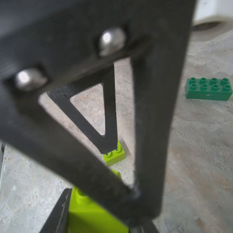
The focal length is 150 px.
Find the true width of the dark green brick at (209, 89). (Unit: m) Number only.
0.037
Could you estimate how far the dark green brick at (209, 89) is from the camera? (Unit: m) Number only.
0.255
